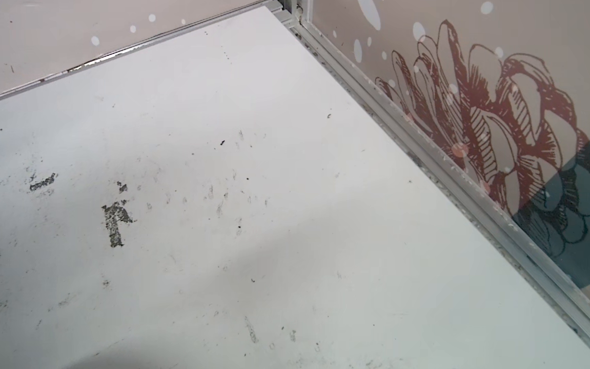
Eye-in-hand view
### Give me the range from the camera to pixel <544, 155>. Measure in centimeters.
32.0

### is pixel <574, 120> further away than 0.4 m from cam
No.

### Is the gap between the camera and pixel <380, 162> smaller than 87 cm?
Yes.

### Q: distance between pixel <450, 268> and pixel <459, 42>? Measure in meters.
0.207

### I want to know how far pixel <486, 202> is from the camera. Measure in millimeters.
389

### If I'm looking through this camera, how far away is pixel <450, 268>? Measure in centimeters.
30.0

